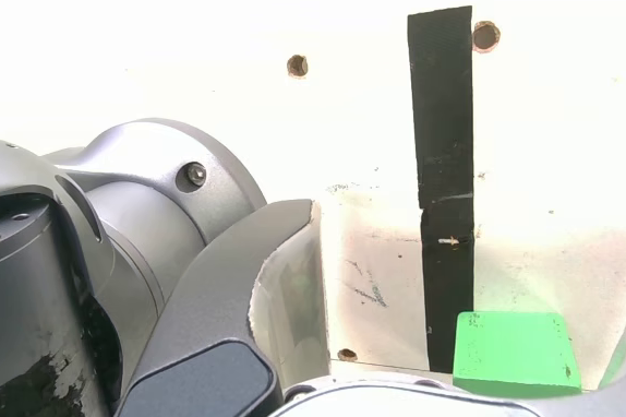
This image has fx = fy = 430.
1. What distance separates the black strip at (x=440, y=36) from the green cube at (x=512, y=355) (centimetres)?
11.1 centimetres
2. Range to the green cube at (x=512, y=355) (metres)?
0.150 metres
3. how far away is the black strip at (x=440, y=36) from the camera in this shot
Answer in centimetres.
13.6 centimetres
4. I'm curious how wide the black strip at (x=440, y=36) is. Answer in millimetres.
19 millimetres
